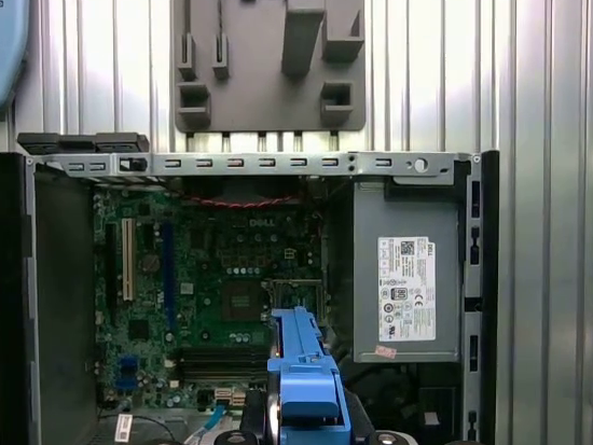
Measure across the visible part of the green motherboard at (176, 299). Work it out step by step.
True size ≈ 24.3 cm
Opposite edges: (96, 299), (325, 299)
Apparent size = 325 - 96 = 229 px
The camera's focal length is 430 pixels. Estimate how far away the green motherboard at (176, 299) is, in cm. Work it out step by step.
Distance = focal length · true size / apparent size = 430 · 24.3 / 229 = 45.6 cm
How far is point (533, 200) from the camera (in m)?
0.475
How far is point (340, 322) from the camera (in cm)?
37.8
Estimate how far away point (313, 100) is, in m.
0.464
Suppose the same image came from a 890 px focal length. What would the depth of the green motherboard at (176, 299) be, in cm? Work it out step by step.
Distance = focal length · true size / apparent size = 890 · 24.3 / 229 = 94.4 cm
